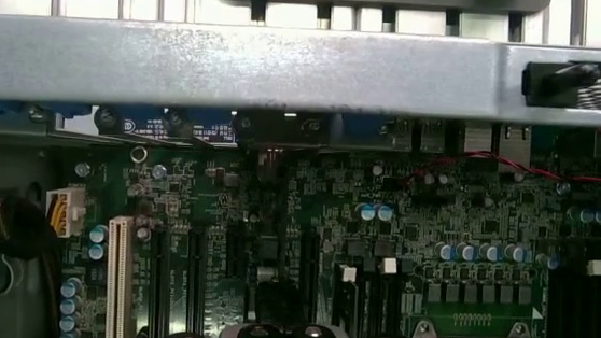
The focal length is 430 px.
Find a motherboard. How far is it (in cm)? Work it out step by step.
Location: (427, 249)
Endpoints: (62, 254), (552, 272)
Size in the image = √((552 - 62)² + (272 - 254)²) = 490 px
Physical size ≈ 27.4 cm
Distance from the camera = focal length × physical size / size in the image = 430 × 27.4 / 490 = 24.0 cm
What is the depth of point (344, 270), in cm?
21.7
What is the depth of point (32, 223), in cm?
18.8
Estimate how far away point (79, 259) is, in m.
0.230
